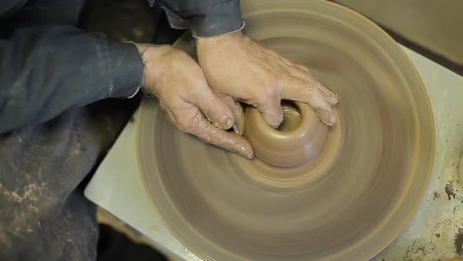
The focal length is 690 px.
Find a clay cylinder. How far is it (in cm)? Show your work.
Location: (286, 136)
Edges: (244, 135), (326, 136)
Size in the image = sqrt((326 - 244)^2 + (136 - 135)^2) = 82 px
True size ≈ 10.5 cm
Distance from the camera = focal length * true size / size in the image = 690 * 10.5 / 82 = 88.4 cm
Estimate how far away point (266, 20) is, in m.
0.969
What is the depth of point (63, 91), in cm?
81.7
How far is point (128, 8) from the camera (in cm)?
113.3
